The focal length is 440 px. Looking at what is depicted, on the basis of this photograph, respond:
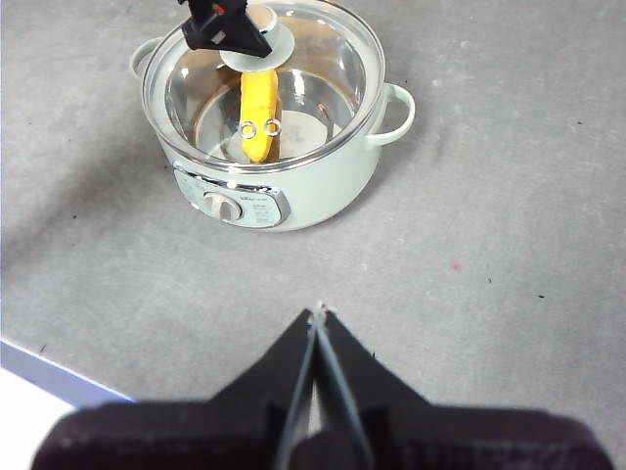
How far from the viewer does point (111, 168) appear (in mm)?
565

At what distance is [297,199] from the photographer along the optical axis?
432mm

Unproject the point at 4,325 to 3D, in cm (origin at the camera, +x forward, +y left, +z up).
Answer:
(48.3, 34.6, -10.1)

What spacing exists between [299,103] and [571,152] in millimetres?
332

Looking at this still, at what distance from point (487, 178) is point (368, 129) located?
0.189 metres

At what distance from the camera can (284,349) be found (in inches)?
3.93

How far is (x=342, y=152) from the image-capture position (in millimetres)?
408

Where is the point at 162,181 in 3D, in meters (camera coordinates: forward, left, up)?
(0.553, 0.197, 0.065)

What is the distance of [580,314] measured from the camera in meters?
0.450

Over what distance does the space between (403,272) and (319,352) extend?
1.255 feet

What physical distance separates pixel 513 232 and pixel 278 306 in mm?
272

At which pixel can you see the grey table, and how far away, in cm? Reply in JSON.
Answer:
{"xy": [509, 196], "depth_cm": 51.2}

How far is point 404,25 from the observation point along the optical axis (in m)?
0.643

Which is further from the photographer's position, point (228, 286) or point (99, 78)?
point (99, 78)

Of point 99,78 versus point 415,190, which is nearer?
point 415,190

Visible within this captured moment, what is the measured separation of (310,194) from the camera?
0.434 meters

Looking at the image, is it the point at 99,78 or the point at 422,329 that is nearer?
the point at 422,329

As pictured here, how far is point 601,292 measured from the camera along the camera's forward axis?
458mm
